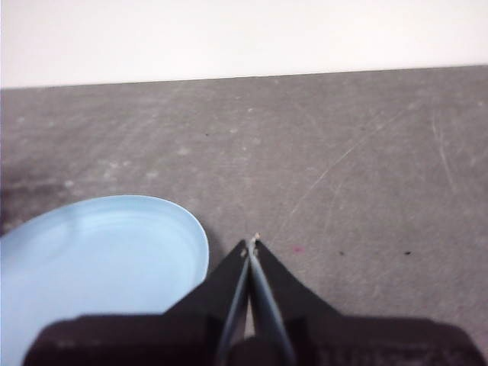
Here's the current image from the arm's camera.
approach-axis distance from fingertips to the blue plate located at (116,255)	15.3 centimeters.
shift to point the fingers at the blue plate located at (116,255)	Left 12.1 centimeters, then down 10.3 centimeters.
